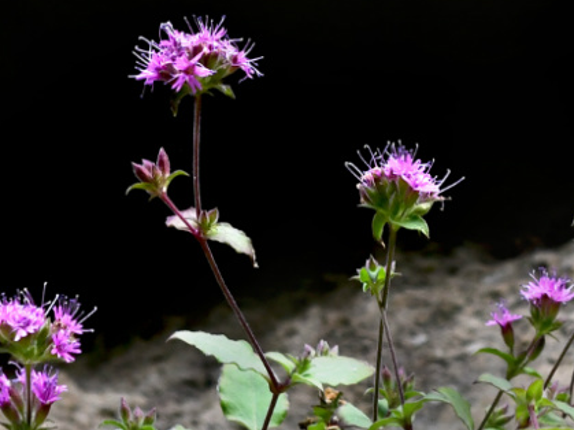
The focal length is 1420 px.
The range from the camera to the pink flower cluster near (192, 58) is 16.3 inches.
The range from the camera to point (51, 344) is 16.2 inches.
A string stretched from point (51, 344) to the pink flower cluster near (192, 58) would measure 3.6 inches.
